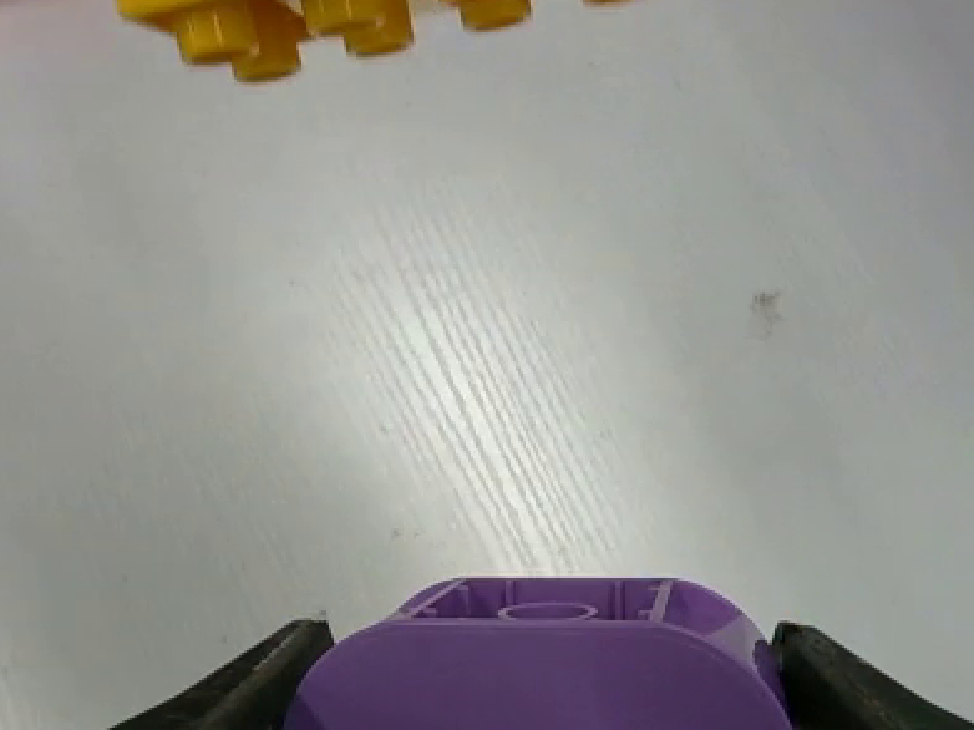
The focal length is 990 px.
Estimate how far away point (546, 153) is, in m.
0.406
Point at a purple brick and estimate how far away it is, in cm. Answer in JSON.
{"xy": [544, 706], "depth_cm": 11.4}
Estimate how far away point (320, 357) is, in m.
0.365
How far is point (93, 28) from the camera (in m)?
0.390
